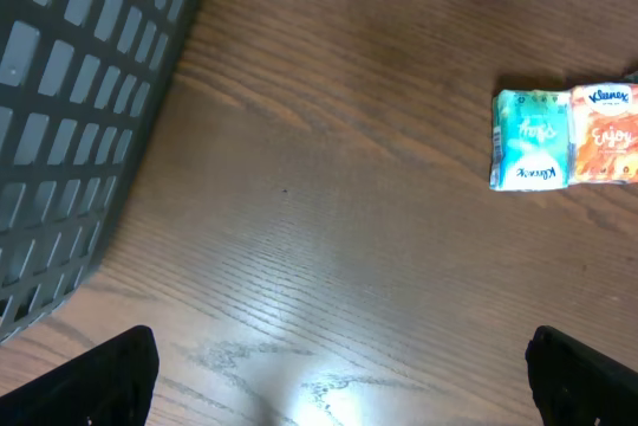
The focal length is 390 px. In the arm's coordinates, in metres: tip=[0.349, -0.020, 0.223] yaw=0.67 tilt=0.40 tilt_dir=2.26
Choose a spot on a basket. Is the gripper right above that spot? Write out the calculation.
Basket: at (40, 142)
Where the gripper would land: (340, 237)
Error right in the picture ≈ -0.149 m
Error up in the picture ≈ 0.062 m
Picture right, in the arm's axes = (cos(yaw), sin(yaw)) = (cos(0.67), sin(0.67)) = (0.784, 0.621)
Picture up, in the arm's axes = (-sin(yaw), cos(yaw)) = (-0.621, 0.784)
Move = error right × picture right + error up × picture up = -0.149 × (0.784, 0.621) + 0.062 × (-0.621, 0.784) = (-0.155, -0.044) m
Goal = tip + move = (0.349, -0.020) + (-0.155, -0.044) = (0.194, -0.064) m
Distance to move = √((-0.155)² + (-0.044)²) = 0.161 m
Lined up (within 0.02 m)? 0.161 ≥ 0.02, so no
